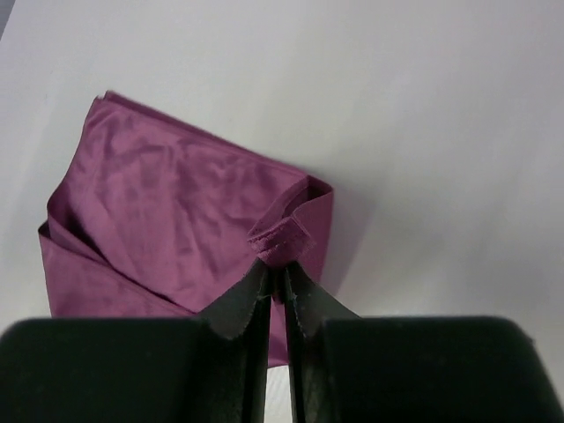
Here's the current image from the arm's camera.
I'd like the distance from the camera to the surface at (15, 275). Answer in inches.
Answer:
17.0 in.
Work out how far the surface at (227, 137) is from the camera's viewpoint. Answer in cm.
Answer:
32.0 cm.
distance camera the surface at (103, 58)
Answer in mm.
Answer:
424 mm.
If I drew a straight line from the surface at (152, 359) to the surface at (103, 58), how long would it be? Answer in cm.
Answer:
48.9 cm.
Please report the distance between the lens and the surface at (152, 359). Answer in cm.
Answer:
3.2 cm.
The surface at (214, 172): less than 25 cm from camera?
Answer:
No.
